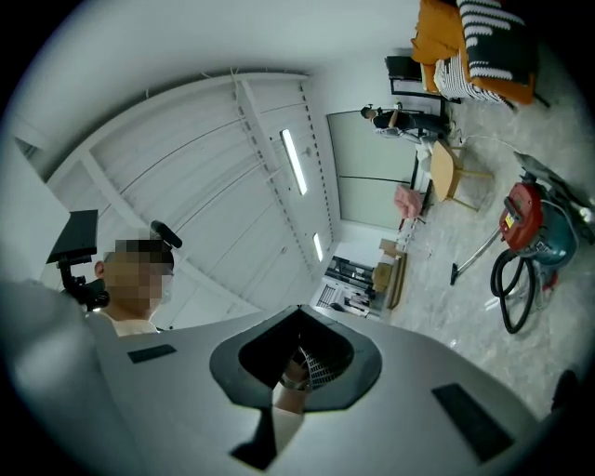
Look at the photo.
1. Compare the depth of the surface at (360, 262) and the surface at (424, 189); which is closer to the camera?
The surface at (424, 189).
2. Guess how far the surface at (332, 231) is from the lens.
5.74 m.
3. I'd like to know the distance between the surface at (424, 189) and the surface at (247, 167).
3.88 m.
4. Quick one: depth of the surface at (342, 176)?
3.89 m.
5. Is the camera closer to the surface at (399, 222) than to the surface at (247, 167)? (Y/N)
N.
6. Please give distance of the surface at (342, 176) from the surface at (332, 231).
2.42 m.
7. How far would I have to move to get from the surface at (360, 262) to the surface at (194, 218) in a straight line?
6.67 m.
